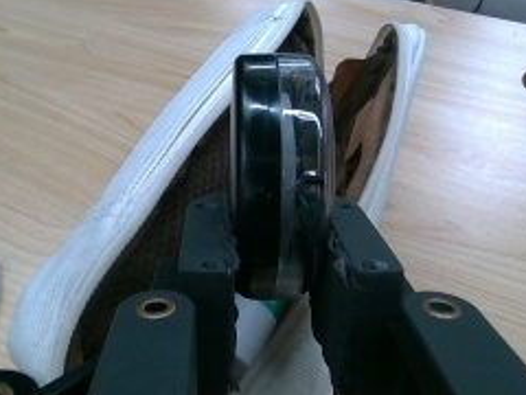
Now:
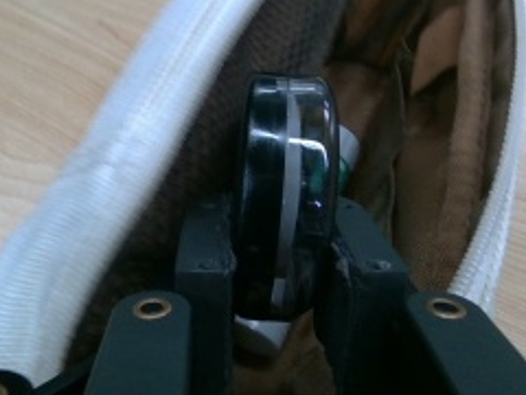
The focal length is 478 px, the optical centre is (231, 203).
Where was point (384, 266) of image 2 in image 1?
on the gripper
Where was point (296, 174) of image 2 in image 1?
moved
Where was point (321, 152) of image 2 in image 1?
moved
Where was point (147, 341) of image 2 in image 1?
on the gripper
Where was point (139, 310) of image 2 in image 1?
on the gripper
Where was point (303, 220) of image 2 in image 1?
moved
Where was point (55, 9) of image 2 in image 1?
[82, 105]
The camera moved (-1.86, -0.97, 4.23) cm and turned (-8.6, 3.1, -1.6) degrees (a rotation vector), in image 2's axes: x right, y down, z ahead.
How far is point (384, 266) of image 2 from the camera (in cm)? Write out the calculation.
Same point in image 1: it moves with the camera, so can't triangulate
Estimated depth ~ 7.7 cm
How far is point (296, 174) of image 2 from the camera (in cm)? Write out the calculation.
Same point in image 1: it moved, so can't triangulate
Estimated depth ~ 8.3 cm
